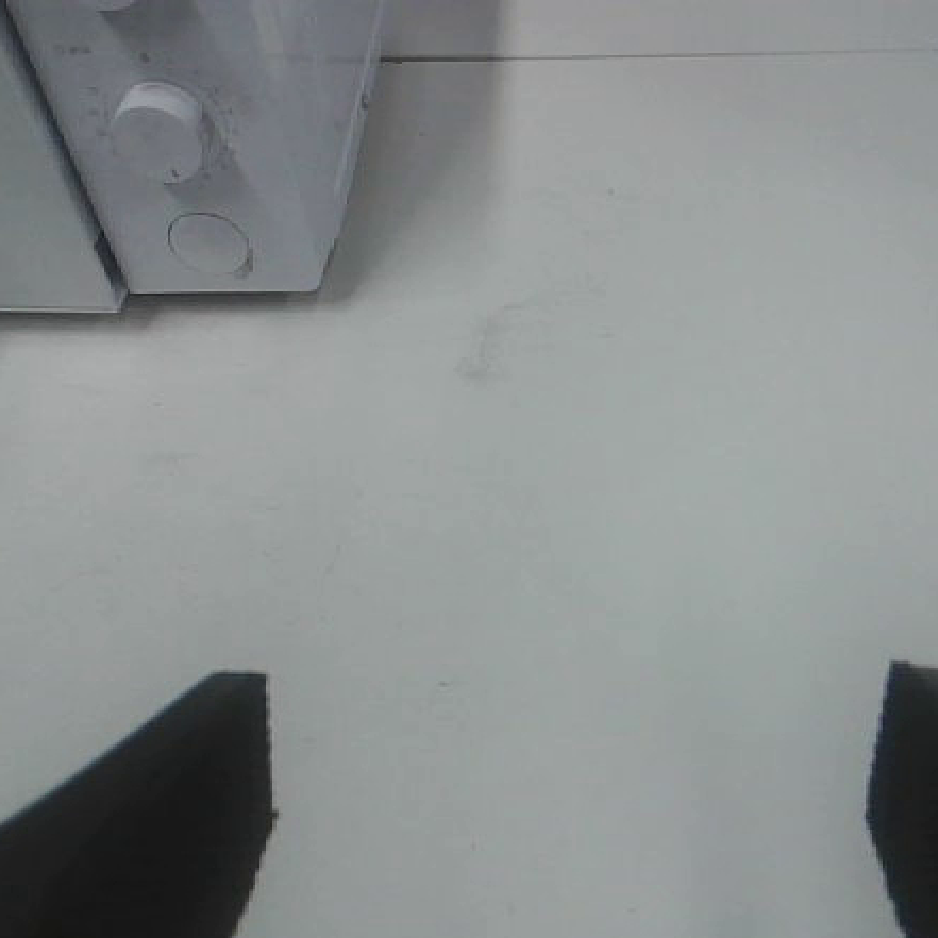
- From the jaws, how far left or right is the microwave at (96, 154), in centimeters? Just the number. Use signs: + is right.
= -19.9
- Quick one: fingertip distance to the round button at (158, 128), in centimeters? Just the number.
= 39.9
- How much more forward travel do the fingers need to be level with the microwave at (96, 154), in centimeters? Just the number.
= 38.7
